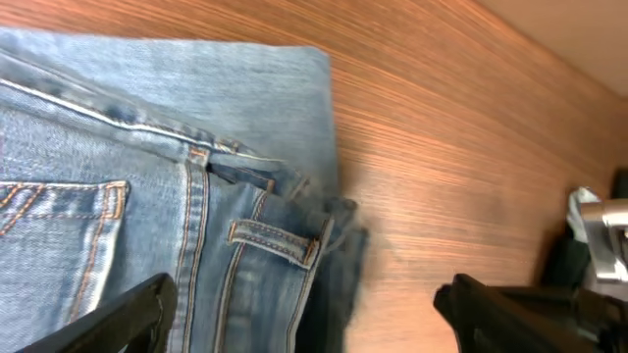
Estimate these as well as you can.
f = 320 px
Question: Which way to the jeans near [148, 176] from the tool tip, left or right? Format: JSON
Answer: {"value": "left"}

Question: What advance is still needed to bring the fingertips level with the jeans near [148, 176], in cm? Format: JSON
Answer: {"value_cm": 9.5}

